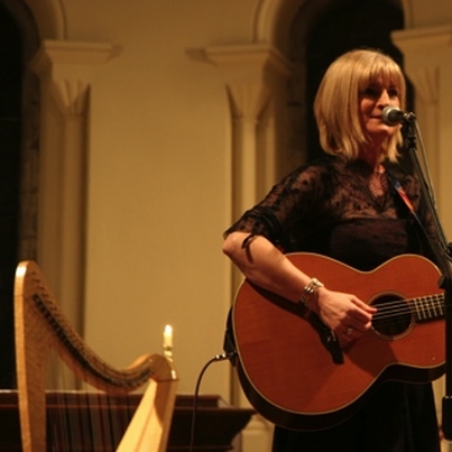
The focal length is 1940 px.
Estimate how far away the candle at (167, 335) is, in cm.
729.6
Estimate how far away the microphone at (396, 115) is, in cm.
538.7
